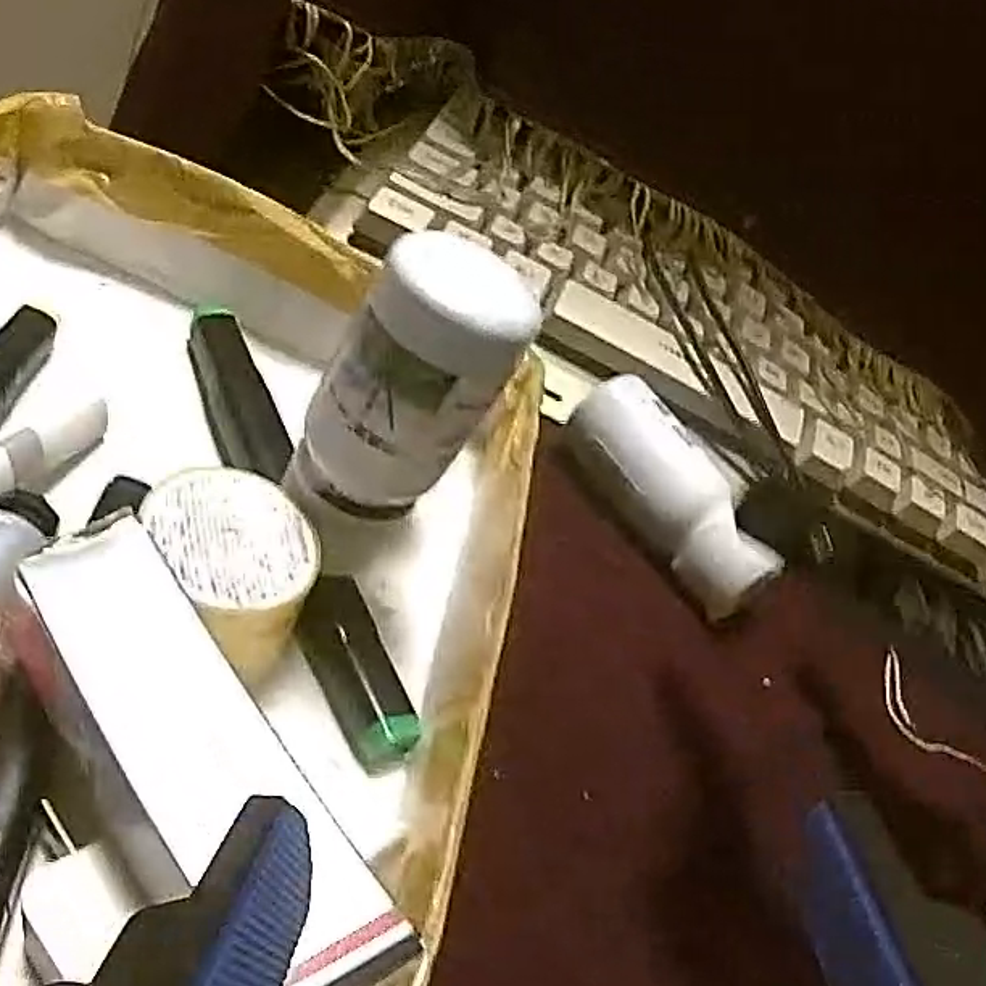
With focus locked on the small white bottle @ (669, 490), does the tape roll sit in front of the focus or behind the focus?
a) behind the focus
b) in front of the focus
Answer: b)
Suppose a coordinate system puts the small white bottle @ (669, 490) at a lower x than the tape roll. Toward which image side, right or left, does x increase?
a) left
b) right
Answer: a)
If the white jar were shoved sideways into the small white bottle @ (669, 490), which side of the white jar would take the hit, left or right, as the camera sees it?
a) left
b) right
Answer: b)
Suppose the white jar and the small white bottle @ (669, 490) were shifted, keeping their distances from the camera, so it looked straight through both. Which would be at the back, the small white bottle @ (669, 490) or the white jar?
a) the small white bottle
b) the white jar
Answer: a)
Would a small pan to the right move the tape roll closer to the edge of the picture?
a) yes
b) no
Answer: a)
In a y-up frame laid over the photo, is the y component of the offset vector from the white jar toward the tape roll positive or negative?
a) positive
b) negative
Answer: b)
